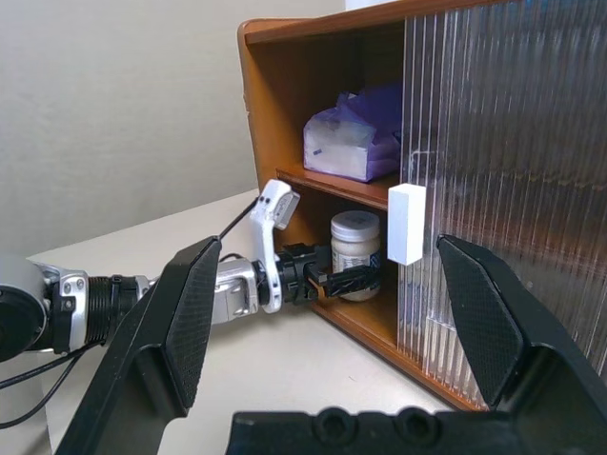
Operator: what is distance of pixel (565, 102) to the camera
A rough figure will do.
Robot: Maybe 19 cm.
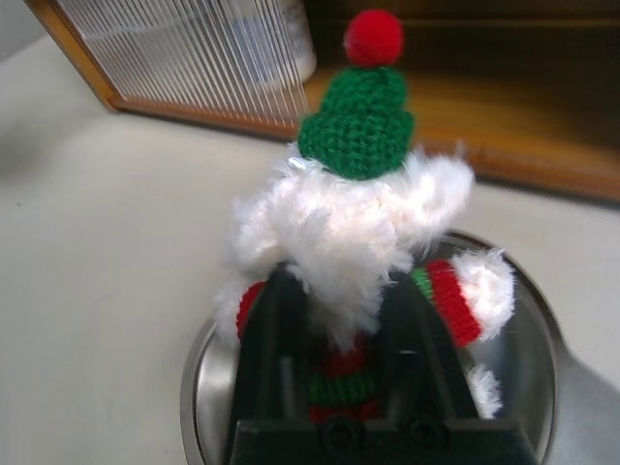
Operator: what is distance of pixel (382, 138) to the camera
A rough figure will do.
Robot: Maybe 10 cm.
